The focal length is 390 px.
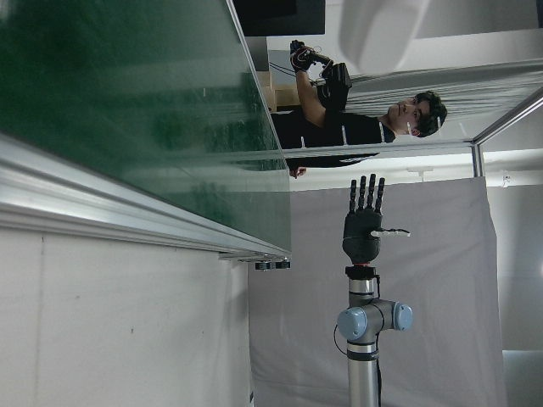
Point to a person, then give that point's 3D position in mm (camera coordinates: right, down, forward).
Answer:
[366, 127], at (434, -353, 1822)

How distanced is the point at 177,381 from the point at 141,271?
0.925ft

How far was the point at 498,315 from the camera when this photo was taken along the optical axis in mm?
1423

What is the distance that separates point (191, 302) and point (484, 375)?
45.54 inches

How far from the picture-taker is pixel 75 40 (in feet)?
0.489

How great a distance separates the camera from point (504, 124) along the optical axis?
4.115 feet

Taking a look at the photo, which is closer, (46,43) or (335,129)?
(46,43)

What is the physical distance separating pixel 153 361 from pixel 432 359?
3.760 ft

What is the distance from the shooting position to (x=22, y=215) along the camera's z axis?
13.6cm

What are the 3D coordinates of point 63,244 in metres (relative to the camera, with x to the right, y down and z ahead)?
(-0.242, 0.048, 0.452)

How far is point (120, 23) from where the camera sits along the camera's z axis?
0.602ft

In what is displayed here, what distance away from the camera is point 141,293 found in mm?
641

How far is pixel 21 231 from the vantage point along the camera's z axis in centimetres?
38.7

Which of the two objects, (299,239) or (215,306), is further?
(299,239)

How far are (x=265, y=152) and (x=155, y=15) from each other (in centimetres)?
50.3

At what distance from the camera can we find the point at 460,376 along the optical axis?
4.661 feet

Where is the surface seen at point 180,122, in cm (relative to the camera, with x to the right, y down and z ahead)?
(-6.2, -5.4, 26.4)
